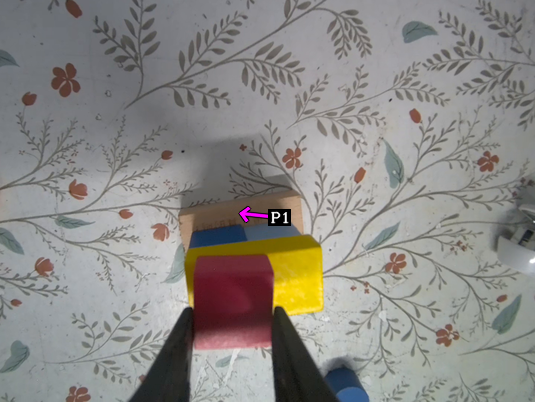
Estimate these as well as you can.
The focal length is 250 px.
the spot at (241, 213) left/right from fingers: Right by 0.7cm.
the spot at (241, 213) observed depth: 15.2cm.
